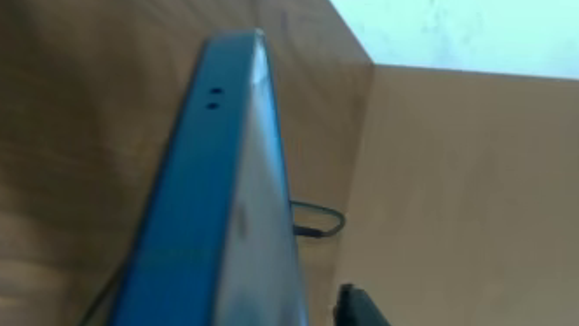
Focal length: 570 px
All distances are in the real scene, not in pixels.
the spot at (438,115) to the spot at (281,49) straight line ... 38 centimetres
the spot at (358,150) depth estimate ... 94 centimetres
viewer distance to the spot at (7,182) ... 31 centimetres
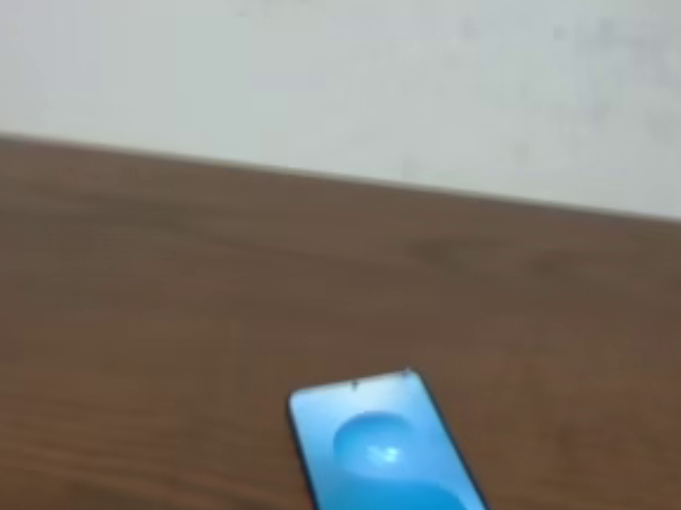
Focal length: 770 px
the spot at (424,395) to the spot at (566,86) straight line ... 29 centimetres
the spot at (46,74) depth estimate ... 65 centimetres
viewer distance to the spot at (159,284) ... 51 centimetres
